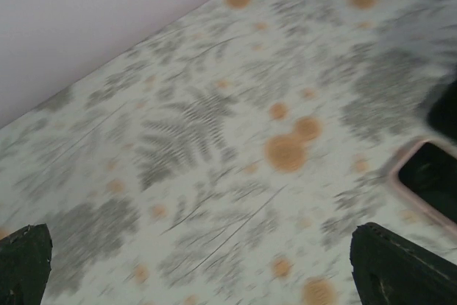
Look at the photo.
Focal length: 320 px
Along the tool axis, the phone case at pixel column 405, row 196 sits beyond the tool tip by nineteen centimetres.
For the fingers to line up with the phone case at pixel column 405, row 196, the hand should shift twenty-one centimetres to the right.
